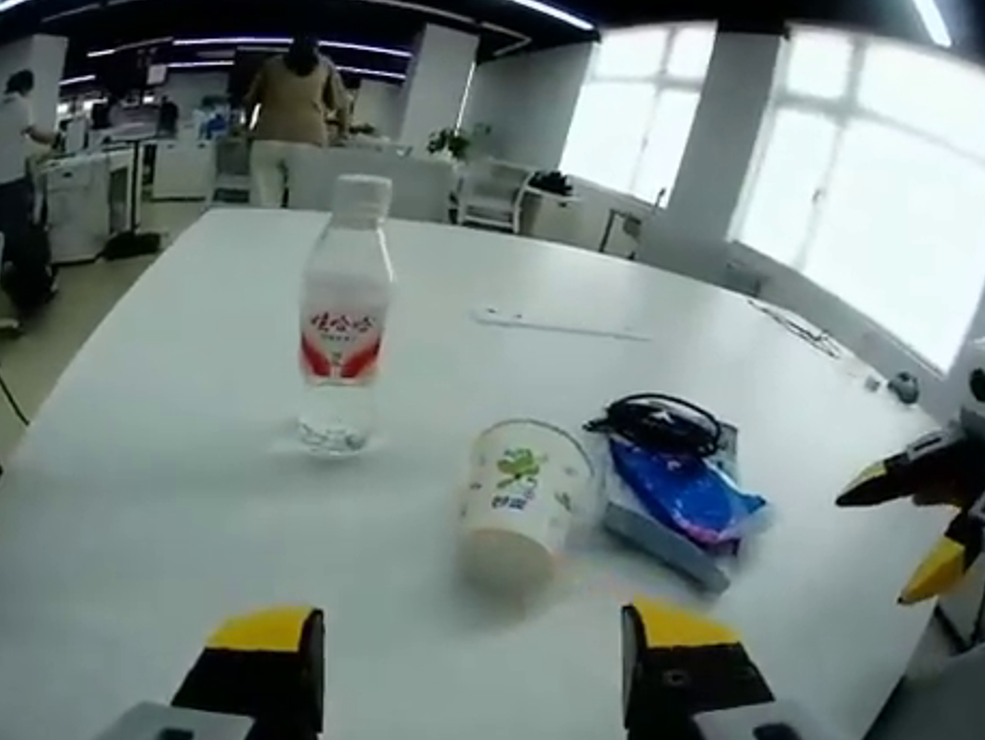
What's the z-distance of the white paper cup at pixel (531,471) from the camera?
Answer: roughly 233 mm
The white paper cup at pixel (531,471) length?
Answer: roughly 94 mm
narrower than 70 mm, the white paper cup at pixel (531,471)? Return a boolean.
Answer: true
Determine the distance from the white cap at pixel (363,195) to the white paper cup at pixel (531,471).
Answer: roughly 168 mm
